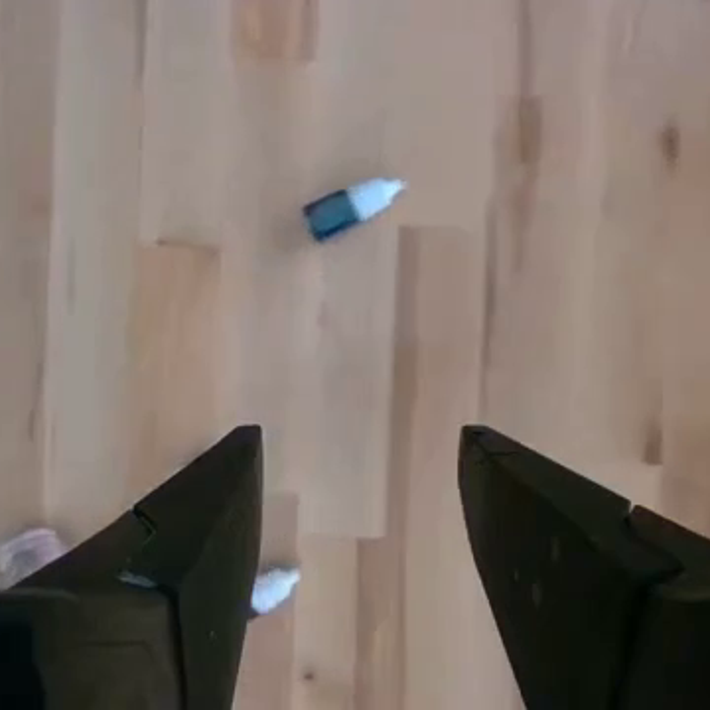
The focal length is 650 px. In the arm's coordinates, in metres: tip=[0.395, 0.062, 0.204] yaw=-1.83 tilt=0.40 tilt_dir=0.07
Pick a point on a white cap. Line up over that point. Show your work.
White cap: at (375, 196)
Spot straight below the gripper: (388, 393)
Offset right in the picture: about -0.006 m
Offset up in the picture: about 0.094 m
Picture right, in the arm's axes = (cos(yaw), sin(yaw)) = (cos(-1.83), sin(-1.83)) = (-0.256, -0.967)
Picture up, in the arm's axes = (-sin(yaw), cos(yaw)) = (0.967, -0.256)
Move = offset right * picture right + offset up * picture up = -0.006 * (-0.256, -0.967) + 0.094 * (0.967, -0.256) = (0.092, -0.018) m
Target = tip + move = (0.395, 0.062) + (0.092, -0.018) = (0.487, 0.044) m
Length of the move = sqrt(0.092^2 + (-0.018)^2) = 0.094 m
Lined up to begin with (within 0.02 m)? 0.094 >= 0.02, so no
